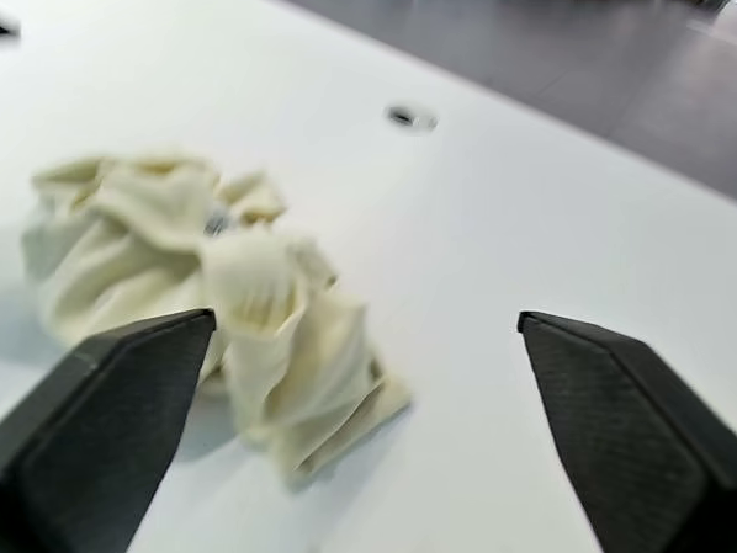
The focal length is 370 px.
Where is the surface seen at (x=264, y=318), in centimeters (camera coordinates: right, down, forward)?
(-3.5, 1.4, 12.5)

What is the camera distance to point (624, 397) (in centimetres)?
6.0

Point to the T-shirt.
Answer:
(223, 262)

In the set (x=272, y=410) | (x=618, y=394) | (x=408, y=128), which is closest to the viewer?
(x=618, y=394)

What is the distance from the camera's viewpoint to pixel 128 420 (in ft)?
0.214

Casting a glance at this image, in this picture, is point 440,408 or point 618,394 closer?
point 618,394

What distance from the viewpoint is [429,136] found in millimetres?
381

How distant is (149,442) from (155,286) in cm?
11.4

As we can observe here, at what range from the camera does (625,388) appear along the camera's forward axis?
0.060 meters

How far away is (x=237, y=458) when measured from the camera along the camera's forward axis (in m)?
0.159

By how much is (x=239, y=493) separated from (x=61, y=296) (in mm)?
114

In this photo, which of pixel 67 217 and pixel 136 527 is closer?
pixel 136 527

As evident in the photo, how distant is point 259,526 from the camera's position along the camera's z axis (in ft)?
0.471

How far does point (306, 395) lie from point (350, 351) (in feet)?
0.083

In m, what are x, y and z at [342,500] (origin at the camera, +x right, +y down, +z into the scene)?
(-0.011, 0.094, 0.153)

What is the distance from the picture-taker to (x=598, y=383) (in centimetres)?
6.7

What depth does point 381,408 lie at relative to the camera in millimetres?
180

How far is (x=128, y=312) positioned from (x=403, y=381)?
13.2cm
